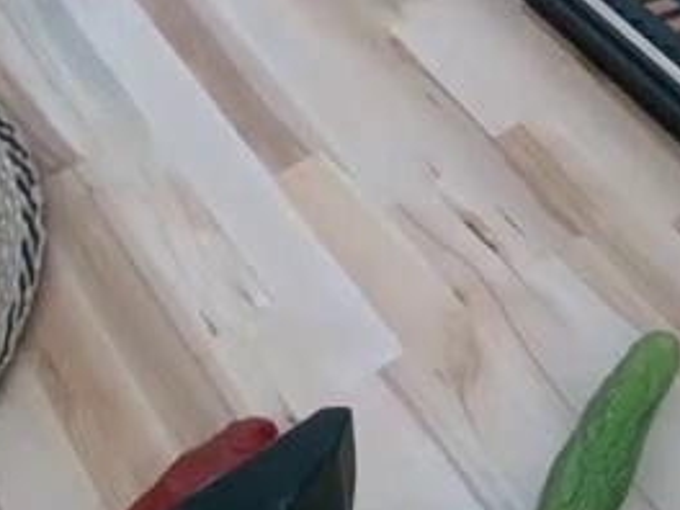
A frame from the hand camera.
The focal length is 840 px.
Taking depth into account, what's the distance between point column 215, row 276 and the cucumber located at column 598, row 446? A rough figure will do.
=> 10 in
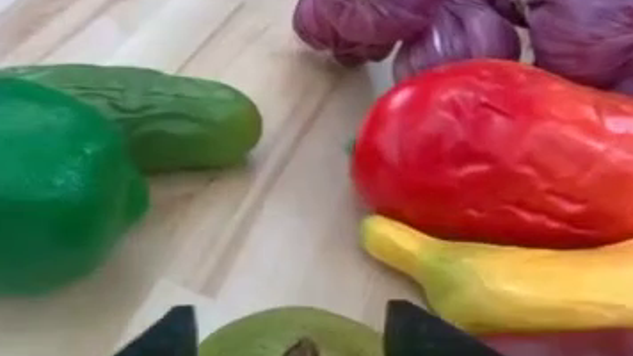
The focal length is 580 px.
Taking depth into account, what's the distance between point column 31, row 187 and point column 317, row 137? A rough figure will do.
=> 5 in
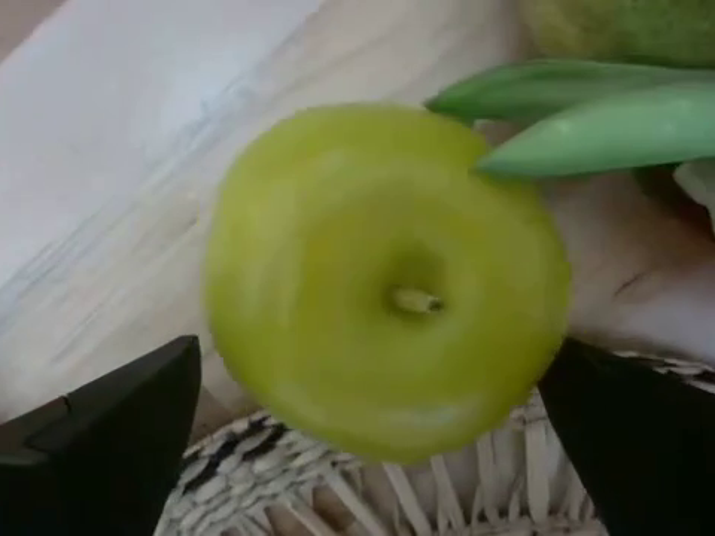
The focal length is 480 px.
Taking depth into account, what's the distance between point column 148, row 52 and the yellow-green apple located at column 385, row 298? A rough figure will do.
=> 4 in
